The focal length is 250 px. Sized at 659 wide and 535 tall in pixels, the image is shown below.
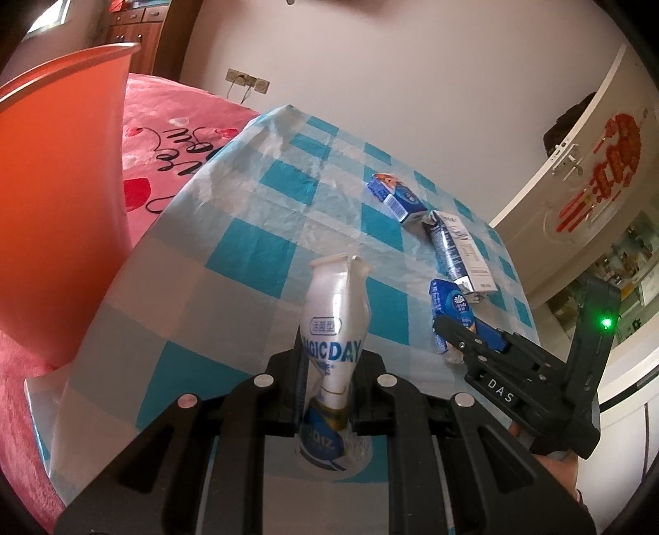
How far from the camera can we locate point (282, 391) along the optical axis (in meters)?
0.074

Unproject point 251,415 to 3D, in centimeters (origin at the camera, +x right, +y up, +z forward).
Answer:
(-2.1, -4.1, 6.0)

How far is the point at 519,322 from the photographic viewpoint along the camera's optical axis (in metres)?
0.330

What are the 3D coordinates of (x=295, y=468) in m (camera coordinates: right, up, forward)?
(-0.017, -0.109, 0.106)

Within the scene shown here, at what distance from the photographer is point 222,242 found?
6.72 inches

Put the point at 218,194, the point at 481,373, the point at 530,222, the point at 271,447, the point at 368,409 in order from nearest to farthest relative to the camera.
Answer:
the point at 368,409 < the point at 271,447 < the point at 481,373 < the point at 218,194 < the point at 530,222

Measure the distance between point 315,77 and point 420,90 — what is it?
0.596 meters

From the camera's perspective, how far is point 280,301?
0.547 ft

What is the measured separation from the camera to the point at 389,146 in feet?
4.373

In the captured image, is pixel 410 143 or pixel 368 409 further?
pixel 410 143

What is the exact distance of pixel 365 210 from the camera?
0.923 ft

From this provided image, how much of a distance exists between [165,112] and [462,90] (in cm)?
136.4

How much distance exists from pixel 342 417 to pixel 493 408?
0.224 meters

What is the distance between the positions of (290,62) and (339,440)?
5.416ft

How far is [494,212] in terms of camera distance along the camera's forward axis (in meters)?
1.372

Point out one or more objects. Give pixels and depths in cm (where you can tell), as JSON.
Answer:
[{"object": "orange bin", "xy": [58, 198]}, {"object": "thin white drink bottle", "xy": [334, 329], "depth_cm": 8.1}]

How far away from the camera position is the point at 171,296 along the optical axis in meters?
0.131

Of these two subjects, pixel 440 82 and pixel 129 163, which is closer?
pixel 129 163
